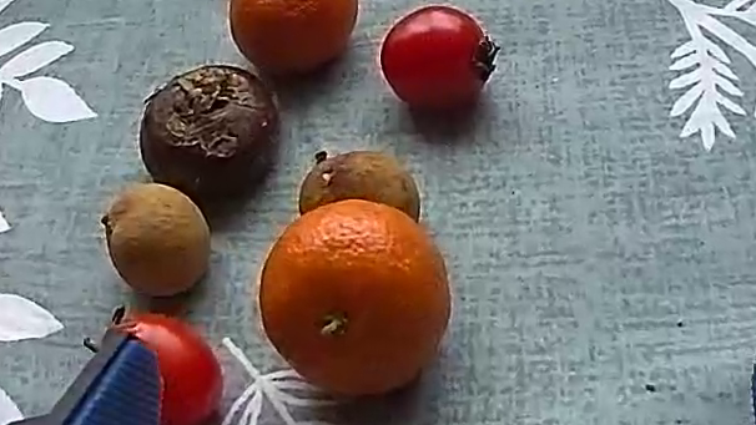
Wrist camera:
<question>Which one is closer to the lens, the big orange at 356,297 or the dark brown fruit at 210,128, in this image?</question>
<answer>big orange</answer>
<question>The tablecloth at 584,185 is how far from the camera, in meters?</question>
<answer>0.190</answer>
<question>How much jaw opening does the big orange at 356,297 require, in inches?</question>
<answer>1.5</answer>
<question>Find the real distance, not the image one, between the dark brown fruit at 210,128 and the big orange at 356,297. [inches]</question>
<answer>3.1</answer>
